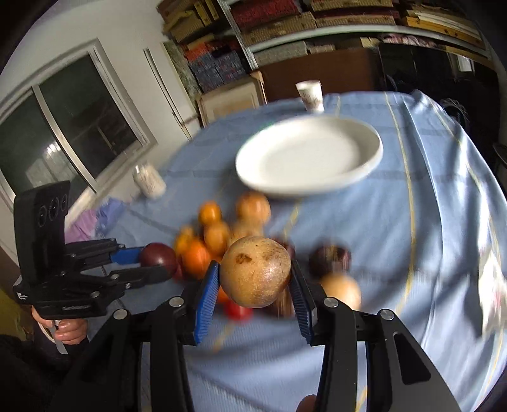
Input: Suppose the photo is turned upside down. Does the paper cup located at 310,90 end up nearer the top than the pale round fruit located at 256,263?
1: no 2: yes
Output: 1
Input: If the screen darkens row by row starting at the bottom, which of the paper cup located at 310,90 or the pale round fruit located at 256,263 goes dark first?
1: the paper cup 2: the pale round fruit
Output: 2
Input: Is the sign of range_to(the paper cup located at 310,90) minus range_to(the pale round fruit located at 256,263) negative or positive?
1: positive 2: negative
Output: 1
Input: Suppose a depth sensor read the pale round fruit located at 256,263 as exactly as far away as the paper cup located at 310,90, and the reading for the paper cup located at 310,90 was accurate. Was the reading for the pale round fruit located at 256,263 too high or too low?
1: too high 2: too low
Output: 1
